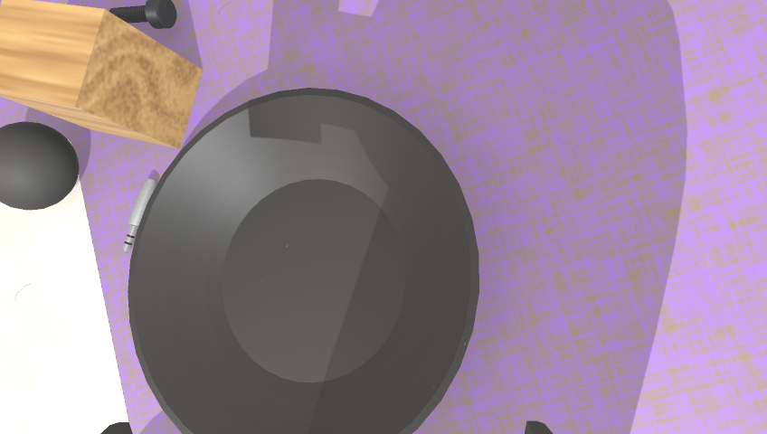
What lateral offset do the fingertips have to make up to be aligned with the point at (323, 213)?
13 mm left
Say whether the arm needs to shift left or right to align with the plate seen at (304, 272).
left
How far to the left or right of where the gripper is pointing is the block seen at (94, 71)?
102 mm left
